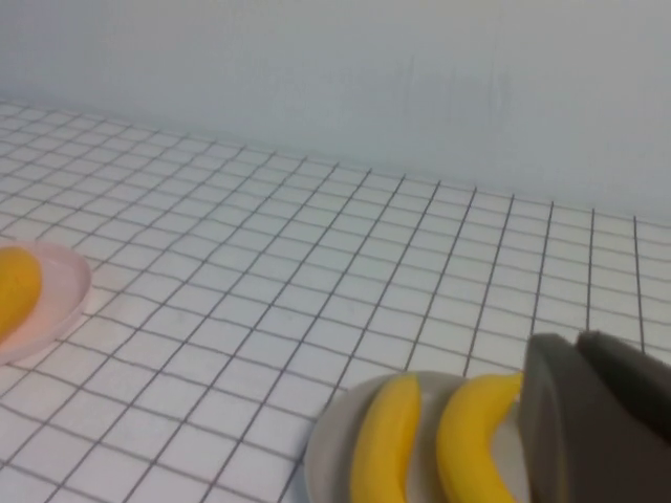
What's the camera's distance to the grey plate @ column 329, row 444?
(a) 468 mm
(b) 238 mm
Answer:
(a)
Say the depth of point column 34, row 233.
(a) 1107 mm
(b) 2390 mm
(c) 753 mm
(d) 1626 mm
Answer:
(c)
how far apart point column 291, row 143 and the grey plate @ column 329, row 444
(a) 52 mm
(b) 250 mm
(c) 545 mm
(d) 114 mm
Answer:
(c)
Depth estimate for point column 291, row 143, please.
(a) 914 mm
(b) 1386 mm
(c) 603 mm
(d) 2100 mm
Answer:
(a)
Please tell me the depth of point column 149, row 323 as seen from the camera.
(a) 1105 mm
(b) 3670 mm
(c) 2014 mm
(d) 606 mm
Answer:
(d)
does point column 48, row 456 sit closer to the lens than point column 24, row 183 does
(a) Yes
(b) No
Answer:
(a)
